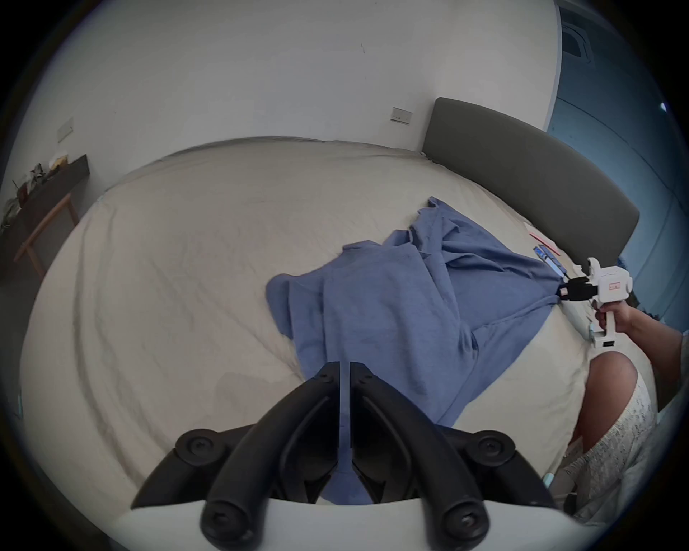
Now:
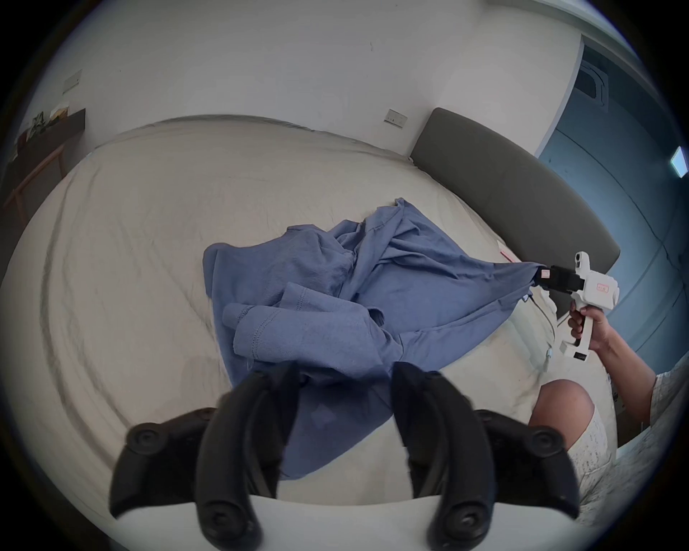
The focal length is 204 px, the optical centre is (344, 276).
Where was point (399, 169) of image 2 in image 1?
[418, 166]
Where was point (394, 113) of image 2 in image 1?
[398, 110]
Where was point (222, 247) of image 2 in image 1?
[288, 278]
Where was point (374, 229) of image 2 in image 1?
[427, 236]
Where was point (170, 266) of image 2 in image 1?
[229, 306]
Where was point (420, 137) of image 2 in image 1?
[428, 130]
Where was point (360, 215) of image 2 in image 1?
[402, 222]
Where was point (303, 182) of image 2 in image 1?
[337, 195]
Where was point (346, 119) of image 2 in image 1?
[353, 124]
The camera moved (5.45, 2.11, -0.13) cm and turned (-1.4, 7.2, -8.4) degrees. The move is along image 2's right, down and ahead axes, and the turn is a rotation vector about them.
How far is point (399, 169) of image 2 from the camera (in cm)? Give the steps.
Same point in image 1: (418, 166)
Lens distortion: too large to triangulate
Estimated depth ≈ 91.8 cm
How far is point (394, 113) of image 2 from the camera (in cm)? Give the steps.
Same point in image 1: (398, 110)
Lens distortion: too large to triangulate
Estimated depth ≈ 106.8 cm
